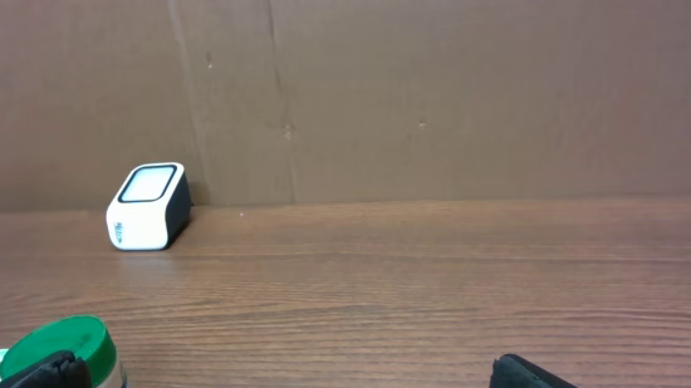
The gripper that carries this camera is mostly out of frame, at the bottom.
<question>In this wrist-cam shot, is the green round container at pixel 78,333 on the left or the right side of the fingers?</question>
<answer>left</answer>
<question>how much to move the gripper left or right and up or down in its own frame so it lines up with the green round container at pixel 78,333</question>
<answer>left by 15.0 centimetres, down by 11.2 centimetres</answer>
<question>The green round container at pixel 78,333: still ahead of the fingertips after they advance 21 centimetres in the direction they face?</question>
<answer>no</answer>
